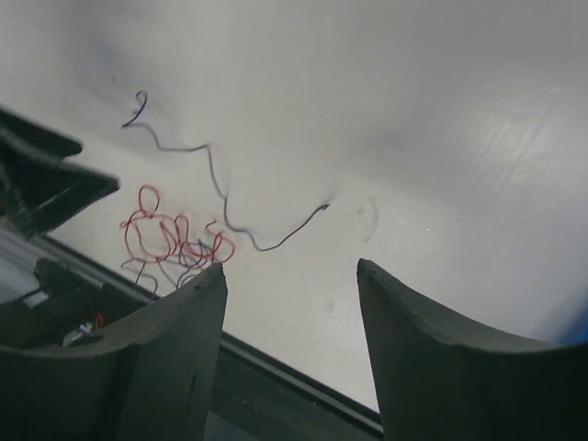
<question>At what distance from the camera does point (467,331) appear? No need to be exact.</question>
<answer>7 centimetres</answer>
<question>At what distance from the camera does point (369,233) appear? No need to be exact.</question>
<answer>34 centimetres</answer>
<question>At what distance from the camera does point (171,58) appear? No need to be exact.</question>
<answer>35 centimetres</answer>
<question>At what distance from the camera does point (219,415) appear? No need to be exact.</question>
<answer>54 centimetres</answer>
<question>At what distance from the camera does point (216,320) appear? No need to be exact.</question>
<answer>13 centimetres</answer>
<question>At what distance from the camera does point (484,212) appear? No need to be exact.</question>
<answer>29 centimetres</answer>
